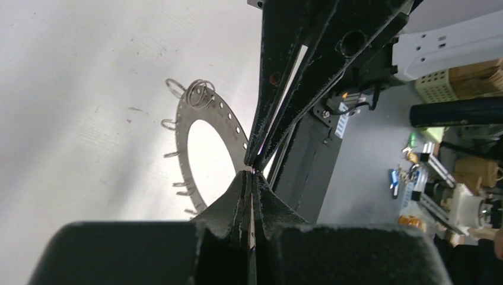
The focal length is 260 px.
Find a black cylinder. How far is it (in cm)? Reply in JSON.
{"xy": [479, 111], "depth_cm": 62.8}
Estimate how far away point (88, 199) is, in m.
0.295
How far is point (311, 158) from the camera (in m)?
0.509
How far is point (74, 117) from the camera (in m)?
0.286
